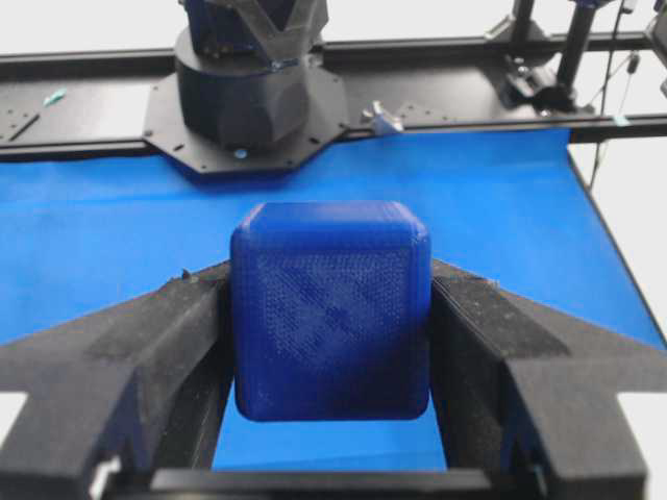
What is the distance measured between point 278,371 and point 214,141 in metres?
0.51

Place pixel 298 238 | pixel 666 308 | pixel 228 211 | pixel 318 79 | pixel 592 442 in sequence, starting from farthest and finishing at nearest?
pixel 318 79
pixel 228 211
pixel 666 308
pixel 298 238
pixel 592 442

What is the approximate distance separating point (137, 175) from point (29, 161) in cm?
10.6

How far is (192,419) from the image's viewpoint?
0.424 feet

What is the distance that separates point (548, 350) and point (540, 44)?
29.84 inches

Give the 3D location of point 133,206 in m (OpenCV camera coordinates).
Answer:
(-0.168, -0.035, 0.595)

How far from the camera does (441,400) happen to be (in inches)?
5.30

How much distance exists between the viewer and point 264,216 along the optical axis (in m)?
0.13

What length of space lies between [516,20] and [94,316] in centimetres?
74.6

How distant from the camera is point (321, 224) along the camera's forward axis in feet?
0.42

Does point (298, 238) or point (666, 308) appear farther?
point (666, 308)

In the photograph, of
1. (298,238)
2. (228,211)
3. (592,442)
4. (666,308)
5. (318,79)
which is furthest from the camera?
(318,79)

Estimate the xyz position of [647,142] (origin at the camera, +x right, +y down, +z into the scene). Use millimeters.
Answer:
(333, -106, 673)

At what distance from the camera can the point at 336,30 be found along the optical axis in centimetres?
81.9

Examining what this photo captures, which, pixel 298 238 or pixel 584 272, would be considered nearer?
pixel 298 238

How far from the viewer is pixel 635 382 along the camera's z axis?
0.09 m

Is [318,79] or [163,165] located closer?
[163,165]

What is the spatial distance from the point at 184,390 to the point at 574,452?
3.16 inches

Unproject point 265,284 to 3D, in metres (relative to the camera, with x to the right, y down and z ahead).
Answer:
(-0.011, 0.008, 0.129)

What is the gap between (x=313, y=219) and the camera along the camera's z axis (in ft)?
0.43

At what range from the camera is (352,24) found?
0.83 meters

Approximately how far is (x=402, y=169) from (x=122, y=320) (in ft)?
1.77

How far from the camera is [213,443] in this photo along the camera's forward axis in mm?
132
